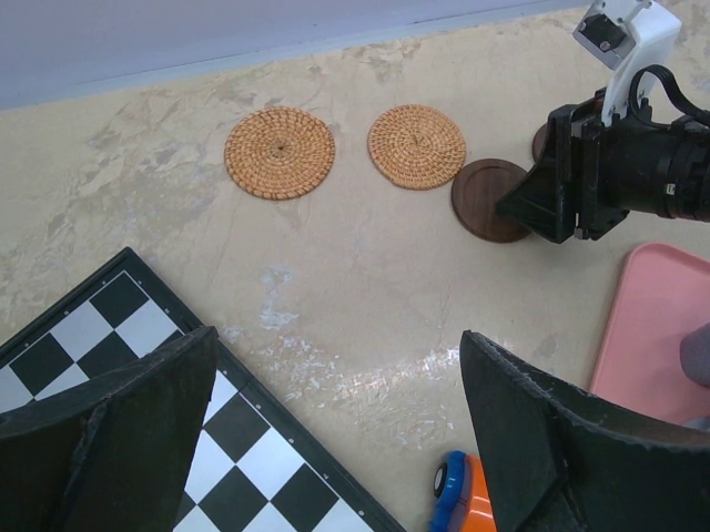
Prompt: The woven orange-tan round coaster located at x=280, y=152 and the pink tray located at x=661, y=304: which one is closer to the gripper's fingertips?
Options: the woven orange-tan round coaster | the pink tray
Response: the woven orange-tan round coaster

Prompt: To end up at the pink tray located at x=661, y=304, should the dark brown coaster located at x=484, y=180 be nudged left or right?
Options: right | left
Response: right

Prompt: Assuming the dark brown coaster located at x=484, y=180 stays put, should the pink tray located at x=661, y=304 be carried down or up in the picture to reach it?
Options: up | down
Response: up

